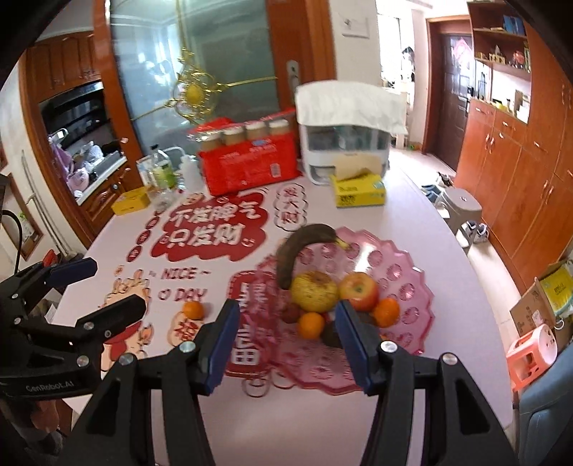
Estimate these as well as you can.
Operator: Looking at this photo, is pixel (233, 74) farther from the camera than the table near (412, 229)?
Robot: yes
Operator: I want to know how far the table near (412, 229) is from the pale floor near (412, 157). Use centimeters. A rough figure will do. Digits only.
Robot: 263
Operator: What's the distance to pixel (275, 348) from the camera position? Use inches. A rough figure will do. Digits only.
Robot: 10
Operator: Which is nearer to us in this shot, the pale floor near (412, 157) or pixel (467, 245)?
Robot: pixel (467, 245)
